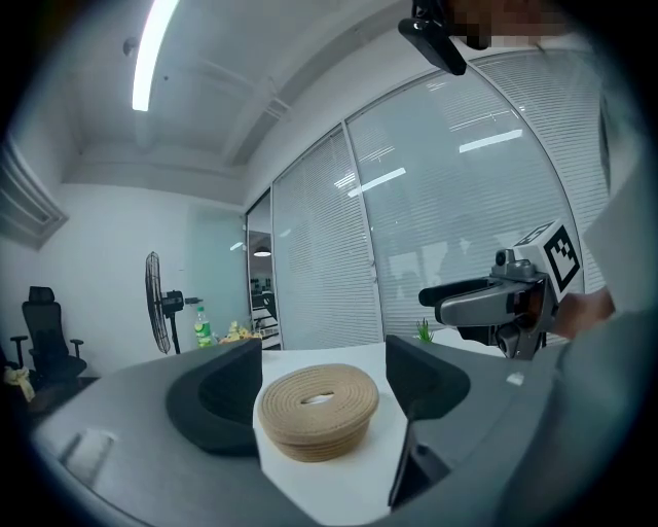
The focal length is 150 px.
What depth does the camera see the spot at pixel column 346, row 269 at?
1017 mm from the camera.
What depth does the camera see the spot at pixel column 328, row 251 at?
1130 mm from the camera.
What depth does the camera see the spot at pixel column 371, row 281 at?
885 mm from the camera.
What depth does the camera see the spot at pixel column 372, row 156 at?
891 mm from the camera.
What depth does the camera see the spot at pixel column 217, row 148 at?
1975 mm from the camera.
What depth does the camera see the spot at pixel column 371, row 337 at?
870 mm from the camera.
